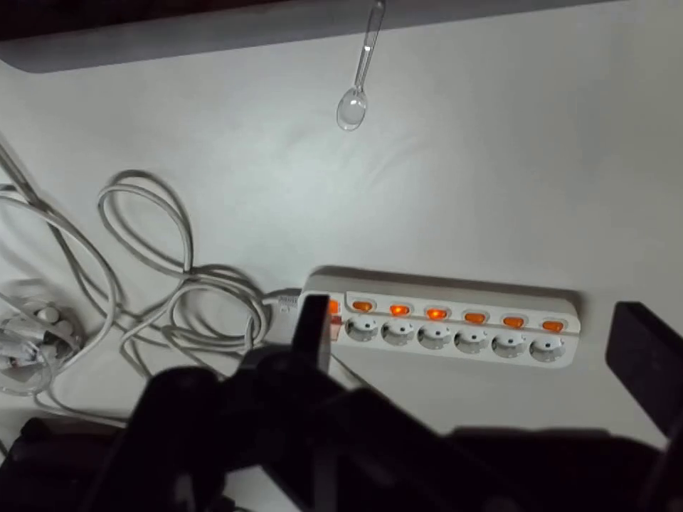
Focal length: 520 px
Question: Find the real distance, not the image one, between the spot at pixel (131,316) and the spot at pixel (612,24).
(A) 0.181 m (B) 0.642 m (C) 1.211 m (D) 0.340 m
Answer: (B) 0.642 m

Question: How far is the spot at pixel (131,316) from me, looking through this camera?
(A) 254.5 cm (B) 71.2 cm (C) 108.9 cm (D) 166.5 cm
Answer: (B) 71.2 cm

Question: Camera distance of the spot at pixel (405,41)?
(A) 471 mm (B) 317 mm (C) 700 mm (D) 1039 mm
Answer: (A) 471 mm

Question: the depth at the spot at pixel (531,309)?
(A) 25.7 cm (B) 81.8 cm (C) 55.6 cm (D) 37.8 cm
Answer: (C) 55.6 cm

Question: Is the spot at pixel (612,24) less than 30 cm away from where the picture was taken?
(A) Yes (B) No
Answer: (B) No

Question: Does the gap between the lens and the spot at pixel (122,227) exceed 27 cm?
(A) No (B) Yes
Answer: (B) Yes

